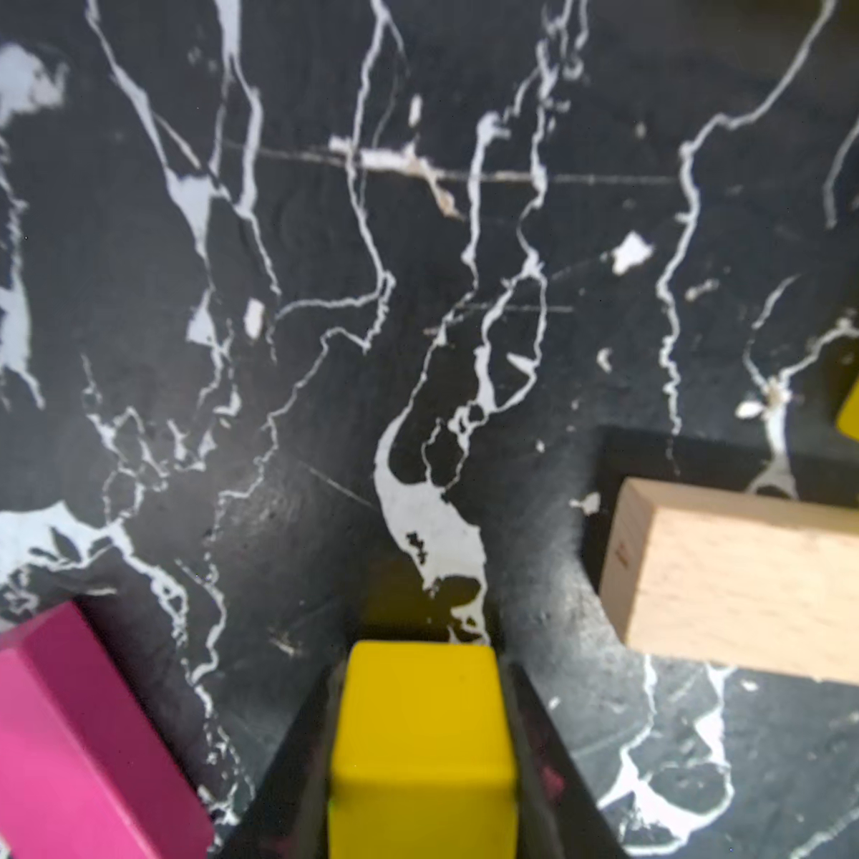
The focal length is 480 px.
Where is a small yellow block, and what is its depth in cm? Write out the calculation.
Position in the image: (423, 750)
Edge pixels: (334, 749), (512, 749)
Apparent span = 512 − 334 = 178 px
Actual span ≈ 2.7 cm
Distance = focal length × actual span ÷ apparent span = 480 × 2.7 ÷ 178 = 7.3 cm
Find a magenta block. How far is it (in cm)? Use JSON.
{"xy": [61, 736], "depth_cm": 8.9}
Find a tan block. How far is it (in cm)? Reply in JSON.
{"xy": [850, 595], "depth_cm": 7.8}
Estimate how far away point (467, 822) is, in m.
0.071
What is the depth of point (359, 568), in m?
0.095
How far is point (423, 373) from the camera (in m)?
0.087
